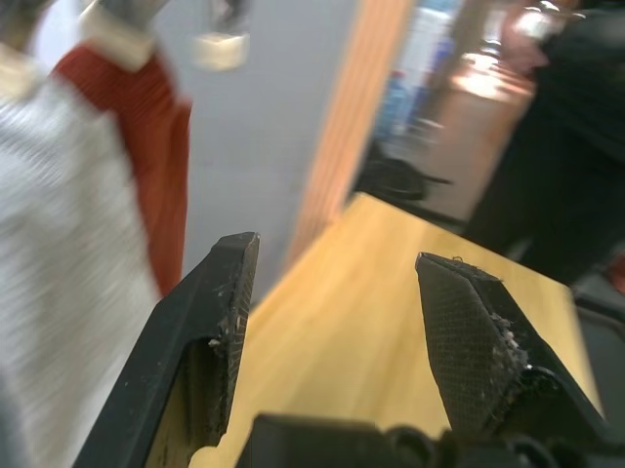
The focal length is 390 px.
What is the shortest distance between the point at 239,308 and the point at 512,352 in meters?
0.047

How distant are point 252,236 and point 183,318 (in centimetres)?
3.2

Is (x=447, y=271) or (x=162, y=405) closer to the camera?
(x=162, y=405)

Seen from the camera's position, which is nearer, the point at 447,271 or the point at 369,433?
the point at 369,433

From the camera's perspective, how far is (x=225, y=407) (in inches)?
2.62

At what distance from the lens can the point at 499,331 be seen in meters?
0.065

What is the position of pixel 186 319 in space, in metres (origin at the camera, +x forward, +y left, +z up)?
(0.064, 0.021, -0.015)

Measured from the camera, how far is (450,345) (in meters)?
0.080

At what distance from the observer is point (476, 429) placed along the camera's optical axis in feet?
0.234

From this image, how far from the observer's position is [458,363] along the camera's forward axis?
7.6 centimetres

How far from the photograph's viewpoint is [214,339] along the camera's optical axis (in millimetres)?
61

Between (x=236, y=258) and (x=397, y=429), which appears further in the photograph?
(x=236, y=258)

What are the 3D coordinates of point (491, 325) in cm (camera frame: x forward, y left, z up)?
(6.7, -3.1, -1.6)

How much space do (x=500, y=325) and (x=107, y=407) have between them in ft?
0.208

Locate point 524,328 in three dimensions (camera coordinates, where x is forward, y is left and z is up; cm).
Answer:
(6.5, -3.6, -1.7)

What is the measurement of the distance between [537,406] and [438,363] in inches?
1.22

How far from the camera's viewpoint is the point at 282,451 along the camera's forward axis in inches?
1.73

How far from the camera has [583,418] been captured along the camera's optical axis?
0.057 meters

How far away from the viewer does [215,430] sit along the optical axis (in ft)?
0.221
